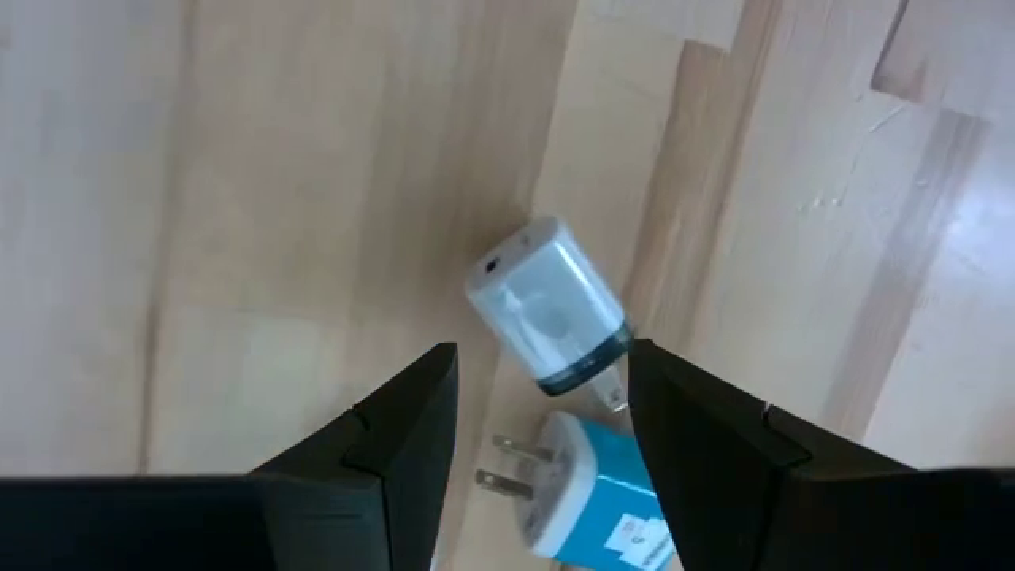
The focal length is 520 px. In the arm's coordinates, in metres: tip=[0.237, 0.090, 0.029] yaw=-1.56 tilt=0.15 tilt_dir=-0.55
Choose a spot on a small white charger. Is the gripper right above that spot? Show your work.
Small white charger: at (544, 324)
Going straight down, the gripper lands at: (543, 342)
Error right in the picture ≈ 0.000 m
Error up in the picture ≈ 0.005 m
Picture right, in the arm's axes = (cos(yaw), sin(yaw)) = (cos(-1.56), sin(-1.56)) = (0.011, -1.000)
Picture up, in the arm's axes = (-sin(yaw), cos(yaw)) = (1.000, 0.011)
Move = error right × picture right + error up × picture up = 0.000 × (0.011, -1.000) + 0.005 × (1.000, 0.011) = (0.005, 0.000) m
New position = tip + move = (0.237, 0.090) + (0.005, 0.000) = (0.242, 0.090) m
Length of the move = √(0.005² + 0.000²) = 0.005 m
Lined up (within 0.02 m)? 0.005 < 0.02, so yes
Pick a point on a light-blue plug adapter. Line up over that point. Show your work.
Light-blue plug adapter: at (600, 484)
Going straight down, the gripper lands at: (543, 342)
Error right in the picture ≈ 0.015 m
Error up in the picture ≈ -0.036 m
Picture right, in the arm's axes = (cos(yaw), sin(yaw)) = (cos(-1.56), sin(-1.56)) = (0.011, -1.000)
Picture up, in the arm's axes = (-sin(yaw), cos(yaw)) = (1.000, 0.011)
Move = error right × picture right + error up × picture up = 0.015 × (0.011, -1.000) + (-0.036) × (1.000, 0.011) = (-0.036, -0.015) m
New position = tip + move = (0.237, 0.090) + (-0.036, -0.015) = (0.201, 0.075) m
Length of the move = √((-0.036)² + (-0.015)²) = 0.039 m
Lined up to begin with (within 0.02 m)? 0.039 ≥ 0.02, so no
